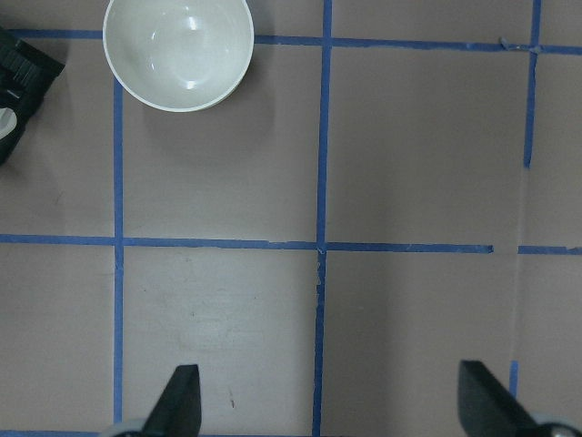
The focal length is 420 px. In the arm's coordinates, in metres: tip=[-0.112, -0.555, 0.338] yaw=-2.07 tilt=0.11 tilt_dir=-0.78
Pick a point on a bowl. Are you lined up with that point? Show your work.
Bowl: at (178, 54)
Going straight down, the gripper lands at: (298, 265)
Error right in the image ≈ -0.133 m
Error up in the image ≈ 0.249 m
Image right, in the arm's axes = (cos(yaw), sin(yaw)) = (cos(-2.07), sin(-2.07)) = (-0.479, -0.878)
Image up, in the arm's axes = (-sin(yaw), cos(yaw)) = (0.878, -0.479)
Move = error right * image right + error up * image up = -0.133 * (-0.479, -0.878) + 0.249 * (0.878, -0.479) = (0.282, -0.002) m
Goal = tip + move = (-0.112, -0.555) + (0.282, -0.002) = (0.170, -0.557) m
Length of the move = sqrt(0.282^2 + (-0.002)^2) = 0.282 m
Lined up (within 0.02 m)? 0.282 >= 0.02, so no
